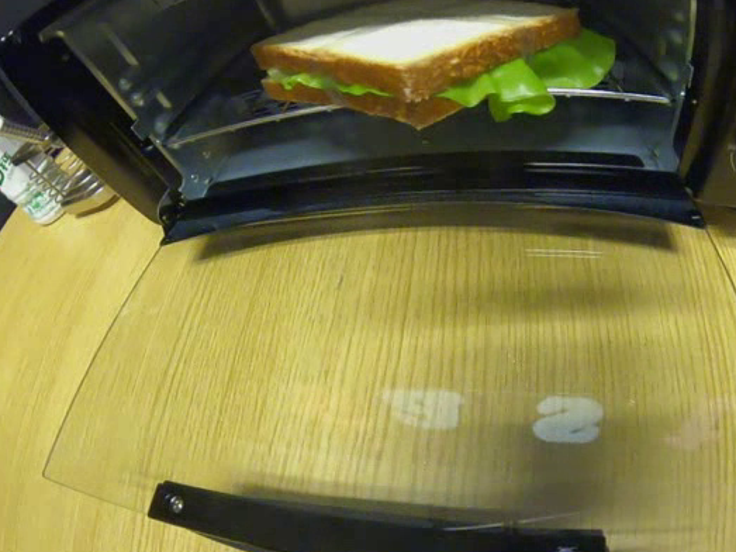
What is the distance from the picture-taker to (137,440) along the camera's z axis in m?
0.189

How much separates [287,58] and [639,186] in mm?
154

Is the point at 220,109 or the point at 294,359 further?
the point at 220,109

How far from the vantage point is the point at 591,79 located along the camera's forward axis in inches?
6.49

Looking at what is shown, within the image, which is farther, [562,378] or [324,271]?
[324,271]

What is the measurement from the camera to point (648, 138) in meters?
0.186

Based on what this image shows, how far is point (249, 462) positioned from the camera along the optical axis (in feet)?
0.552

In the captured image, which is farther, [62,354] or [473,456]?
[62,354]

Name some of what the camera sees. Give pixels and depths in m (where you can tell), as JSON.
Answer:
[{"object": "black door handle", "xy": [380, 538], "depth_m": 0.101}, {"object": "small plastic bottle", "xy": [7, 161]}]

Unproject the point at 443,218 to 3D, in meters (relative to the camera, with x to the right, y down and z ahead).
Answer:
(0.034, -0.030, 0.207)

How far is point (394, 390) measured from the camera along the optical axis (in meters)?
0.170

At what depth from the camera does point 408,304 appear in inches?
7.37

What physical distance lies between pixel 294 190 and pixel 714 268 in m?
0.192

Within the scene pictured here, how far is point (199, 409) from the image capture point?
0.616 feet

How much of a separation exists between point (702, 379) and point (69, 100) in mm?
293

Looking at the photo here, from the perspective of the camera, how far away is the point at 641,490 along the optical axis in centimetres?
12.6

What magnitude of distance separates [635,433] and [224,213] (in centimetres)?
20.5

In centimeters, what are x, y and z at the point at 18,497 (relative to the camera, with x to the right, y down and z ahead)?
(-22.0, 13.8, 19.2)
